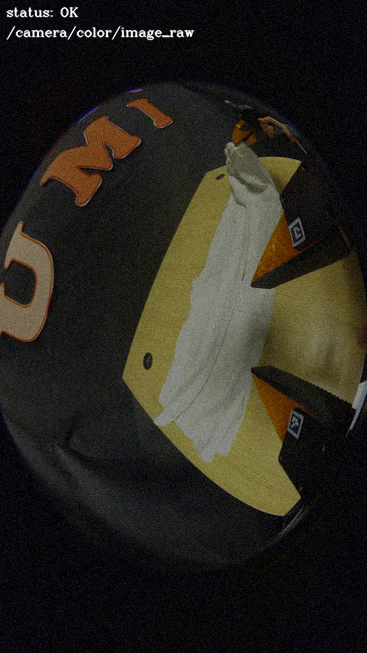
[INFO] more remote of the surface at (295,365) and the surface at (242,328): The surface at (242,328)
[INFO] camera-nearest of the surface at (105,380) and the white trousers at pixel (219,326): The white trousers at pixel (219,326)
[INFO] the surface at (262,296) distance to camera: 11 inches
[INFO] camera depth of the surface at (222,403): 11 inches
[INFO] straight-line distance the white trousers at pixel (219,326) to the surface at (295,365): 8 inches
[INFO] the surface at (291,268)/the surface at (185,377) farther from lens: The surface at (185,377)
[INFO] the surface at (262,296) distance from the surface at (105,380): 24 inches
